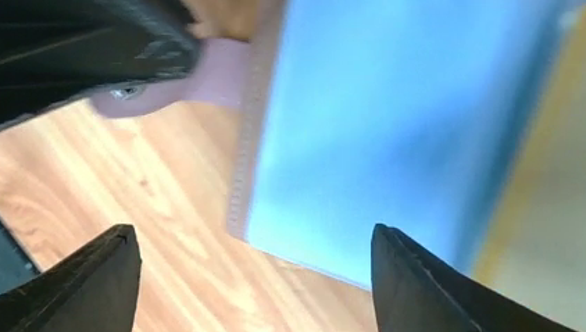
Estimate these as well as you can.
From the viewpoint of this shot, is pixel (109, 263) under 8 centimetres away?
No
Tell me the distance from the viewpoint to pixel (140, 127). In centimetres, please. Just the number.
20.5
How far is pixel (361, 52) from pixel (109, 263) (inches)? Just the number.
3.2
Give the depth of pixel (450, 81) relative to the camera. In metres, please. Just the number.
0.149
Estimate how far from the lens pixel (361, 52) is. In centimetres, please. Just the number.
15.5
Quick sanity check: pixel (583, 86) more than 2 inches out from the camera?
Yes
